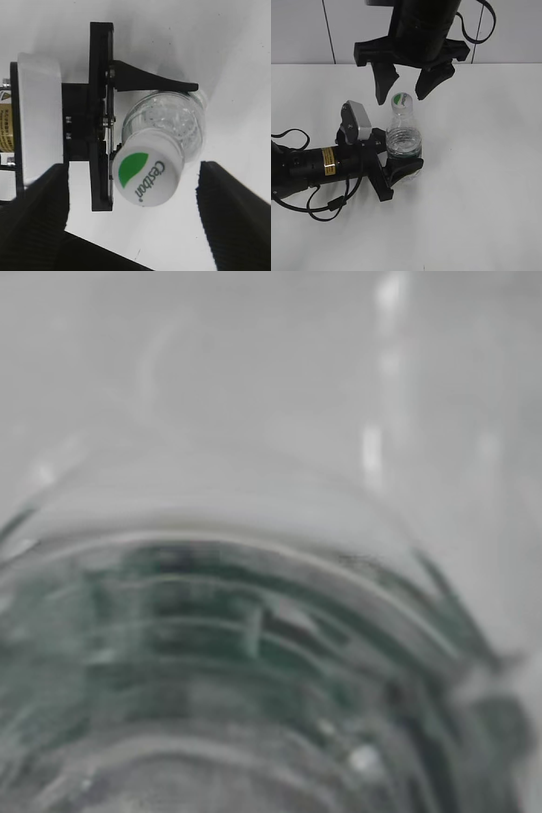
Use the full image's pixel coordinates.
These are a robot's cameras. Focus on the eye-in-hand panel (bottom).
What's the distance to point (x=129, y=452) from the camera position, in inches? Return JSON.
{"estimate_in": 12.5}
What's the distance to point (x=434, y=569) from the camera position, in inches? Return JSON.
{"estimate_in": 10.6}
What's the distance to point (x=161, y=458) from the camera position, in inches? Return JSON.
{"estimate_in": 12.5}
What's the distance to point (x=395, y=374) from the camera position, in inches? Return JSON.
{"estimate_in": 15.5}
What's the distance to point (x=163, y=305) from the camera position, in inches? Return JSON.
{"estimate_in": 16.8}
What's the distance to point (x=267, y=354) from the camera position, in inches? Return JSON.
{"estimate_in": 15.8}
